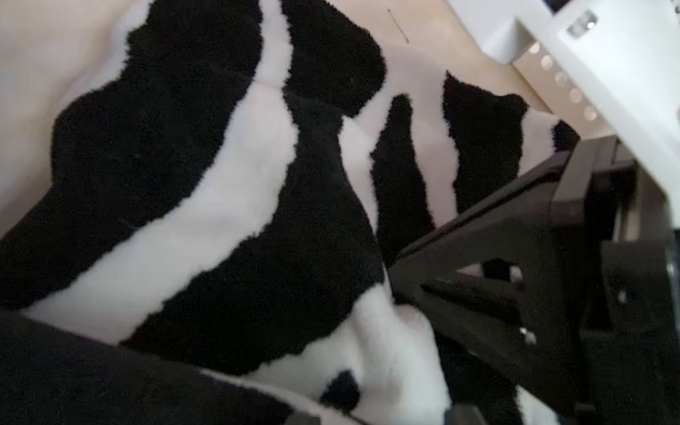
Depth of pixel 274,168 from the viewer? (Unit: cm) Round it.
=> 18 centimetres
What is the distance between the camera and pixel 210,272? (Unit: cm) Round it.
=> 16 centimetres
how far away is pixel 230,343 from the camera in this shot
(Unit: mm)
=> 150 millimetres
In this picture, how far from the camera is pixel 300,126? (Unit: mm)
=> 199 millimetres
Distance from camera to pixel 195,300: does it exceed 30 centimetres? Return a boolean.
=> false
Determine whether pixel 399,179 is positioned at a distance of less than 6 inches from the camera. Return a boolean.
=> false
